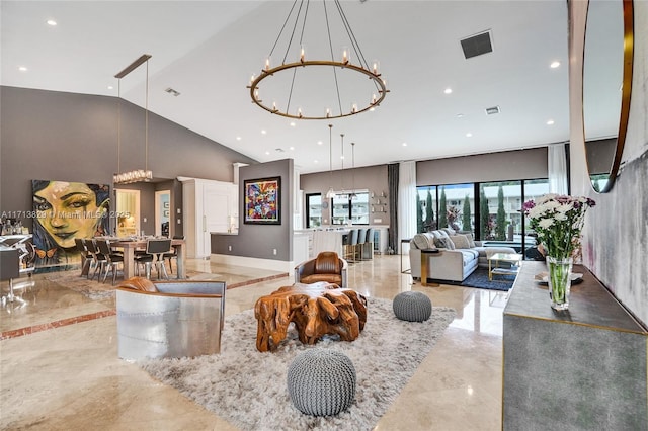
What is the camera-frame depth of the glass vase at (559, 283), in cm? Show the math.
Edge pixels: (559, 259), (559, 310)
Physical span across the view ~ 23.5 cm
Apparent span = 310 - 259 = 51 px
Focal length ~ 310 px
Distance from the camera = focal length * physical span / apparent span = 310 * 23.5 / 51 = 142.8 cm
